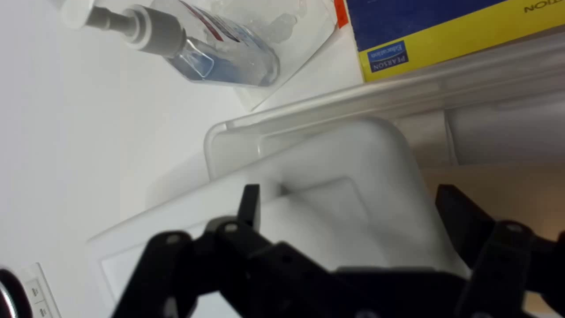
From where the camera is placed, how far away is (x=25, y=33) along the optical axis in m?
0.47

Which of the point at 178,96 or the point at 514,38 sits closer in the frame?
the point at 514,38

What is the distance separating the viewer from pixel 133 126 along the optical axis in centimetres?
40.8

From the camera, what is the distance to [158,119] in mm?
388

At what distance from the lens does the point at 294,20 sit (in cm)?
29.5

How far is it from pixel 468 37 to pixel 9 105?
644 mm

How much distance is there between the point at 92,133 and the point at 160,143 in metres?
0.13

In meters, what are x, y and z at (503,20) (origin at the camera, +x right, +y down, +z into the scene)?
(0.130, -0.083, 0.193)

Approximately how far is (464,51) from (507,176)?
8.1 cm

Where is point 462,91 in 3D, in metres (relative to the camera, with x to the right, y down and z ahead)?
(0.129, -0.049, 0.235)

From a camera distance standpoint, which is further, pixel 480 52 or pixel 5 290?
pixel 5 290

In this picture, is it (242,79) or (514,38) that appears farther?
(242,79)

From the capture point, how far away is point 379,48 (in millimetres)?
226

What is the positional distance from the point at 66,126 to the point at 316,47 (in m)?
0.39

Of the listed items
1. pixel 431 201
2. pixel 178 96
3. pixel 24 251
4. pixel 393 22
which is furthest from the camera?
pixel 24 251

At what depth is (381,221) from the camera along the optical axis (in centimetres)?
15.0

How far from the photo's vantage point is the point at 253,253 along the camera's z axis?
0.315 ft

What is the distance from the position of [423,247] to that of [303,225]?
0.06 metres

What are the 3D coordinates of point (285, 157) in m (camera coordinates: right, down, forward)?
(0.000, -0.001, 0.168)

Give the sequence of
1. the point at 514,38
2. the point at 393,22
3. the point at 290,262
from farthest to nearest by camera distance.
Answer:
the point at 393,22 → the point at 514,38 → the point at 290,262

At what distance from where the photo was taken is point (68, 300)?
1.766ft

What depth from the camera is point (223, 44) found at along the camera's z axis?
0.754 ft

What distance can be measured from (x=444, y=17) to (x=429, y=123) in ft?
0.27
